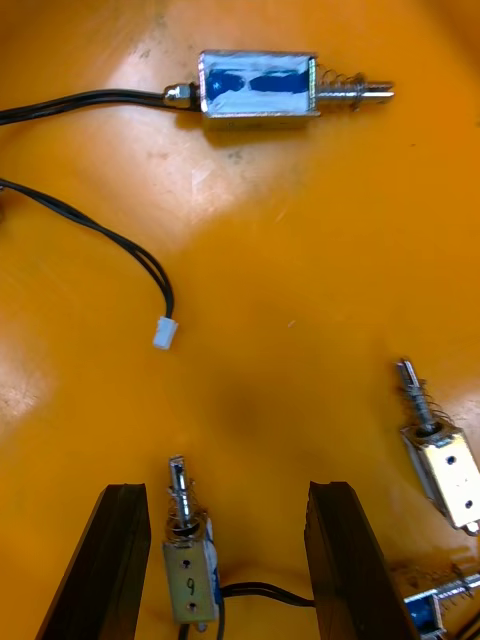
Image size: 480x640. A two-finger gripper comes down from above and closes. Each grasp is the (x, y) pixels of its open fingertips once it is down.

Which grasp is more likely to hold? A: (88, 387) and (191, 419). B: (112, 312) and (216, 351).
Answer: B

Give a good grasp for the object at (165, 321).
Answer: [[125, 311], [214, 326]]

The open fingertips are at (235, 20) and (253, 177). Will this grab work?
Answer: Yes

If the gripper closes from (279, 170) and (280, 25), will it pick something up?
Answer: Yes

